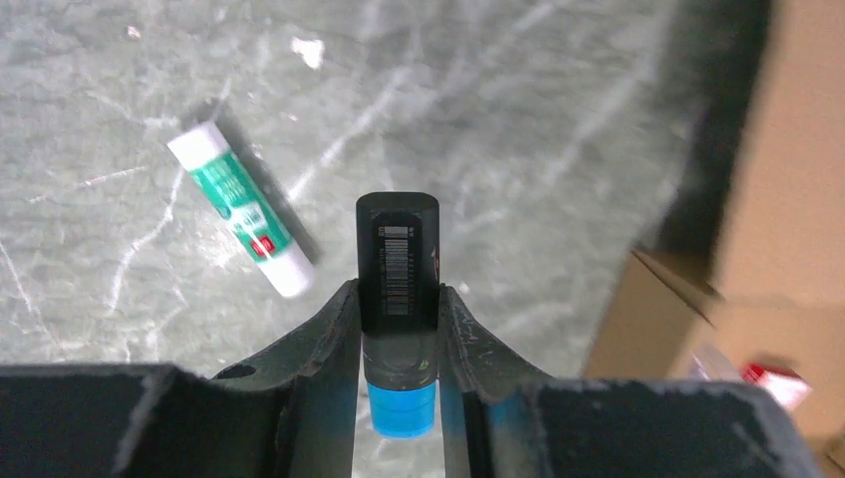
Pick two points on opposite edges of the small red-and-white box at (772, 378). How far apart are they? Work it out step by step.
True size: about 4.3 cm
Endpoints: (750, 363), (802, 398)
Apparent size = sqrt((802 - 750)^2 + (398 - 363)^2) = 63 px
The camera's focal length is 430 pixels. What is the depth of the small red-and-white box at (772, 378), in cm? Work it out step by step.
Depth = focal length * true size / apparent size = 430 * 4.3 / 63 = 29.3 cm
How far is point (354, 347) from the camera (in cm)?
11.2
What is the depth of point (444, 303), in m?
0.120
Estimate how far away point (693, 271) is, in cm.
21.1
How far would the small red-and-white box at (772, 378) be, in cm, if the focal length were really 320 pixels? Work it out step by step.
Depth = focal length * true size / apparent size = 320 * 4.3 / 63 = 21.8 cm
